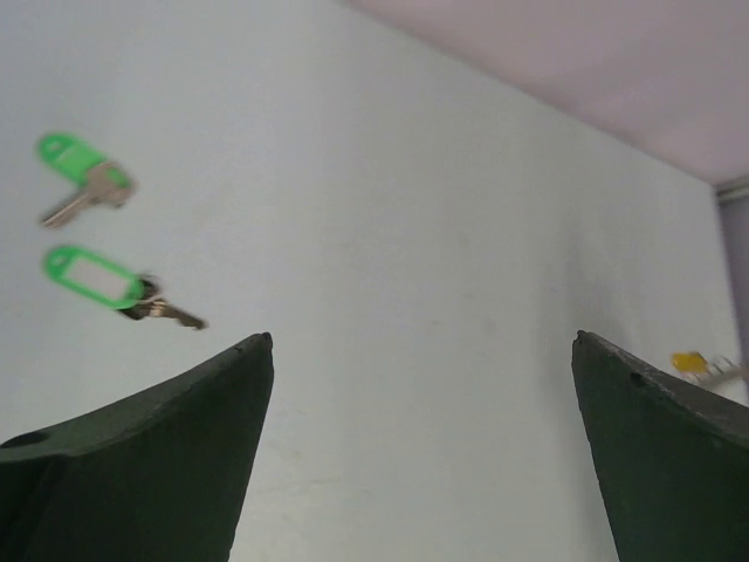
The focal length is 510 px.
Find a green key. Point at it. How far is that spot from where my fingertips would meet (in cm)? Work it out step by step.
Where the fingertips would meet: pixel (422, 346), depth ≈ 14.9 cm
Green key: pixel (82, 269), depth ≈ 28.0 cm
Ahead = object depth − fingertip depth = 28.0 − 14.9 = 13.1 cm
Right of the fingertips ≈ -19.3 cm
Down from the fingertips ≈ -2.6 cm
Straight-line distance = √(ahead² + right² + down²) = √(13.1² + (-19.3)² + (-2.6)²) = 23.5 cm
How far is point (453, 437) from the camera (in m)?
0.420
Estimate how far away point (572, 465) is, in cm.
50.5
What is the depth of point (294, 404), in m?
0.342
